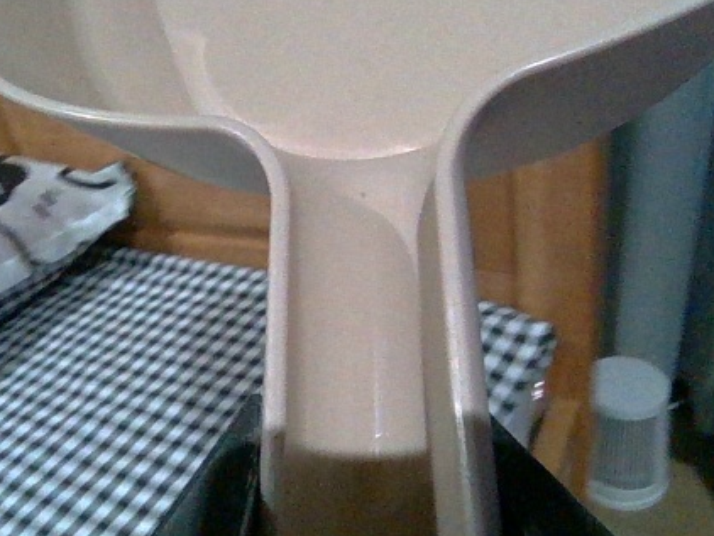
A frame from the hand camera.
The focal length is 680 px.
Give me the depth of the spot at pixel x=486, y=437.
A) 3 in B) 5 in
Answer: A) 3 in
What's the depth of the spot at pixel x=501, y=109 in this frame?
A) 7 in B) 4 in
Answer: B) 4 in
need distance the spot at pixel x=164, y=90 to the spot at pixel x=367, y=448
A) 10 in B) 6 in C) 31 in D) 18 in
Answer: B) 6 in
Would you say the spot at pixel x=24, y=311 sits under 20 in away from the camera?
A) No B) Yes
Answer: A) No
how far away is the spot at pixel x=164, y=90 from the camera in this shot
A) 15 in B) 8 in
Answer: B) 8 in
Work out how far the spot at pixel x=349, y=518 is from the camera's viewpoint. Round it.
Answer: 4 in
